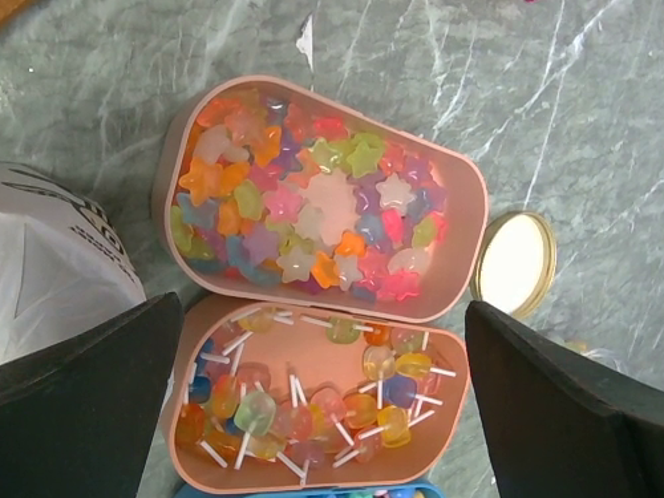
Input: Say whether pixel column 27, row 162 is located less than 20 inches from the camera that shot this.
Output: yep
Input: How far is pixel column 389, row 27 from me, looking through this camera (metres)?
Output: 0.306 metres
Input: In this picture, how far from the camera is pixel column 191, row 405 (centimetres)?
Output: 26.3 centimetres
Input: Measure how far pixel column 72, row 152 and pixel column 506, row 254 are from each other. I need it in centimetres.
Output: 30.1 centimetres
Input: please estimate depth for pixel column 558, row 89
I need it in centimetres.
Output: 39.1 centimetres
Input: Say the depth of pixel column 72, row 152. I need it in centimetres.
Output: 23.6 centimetres
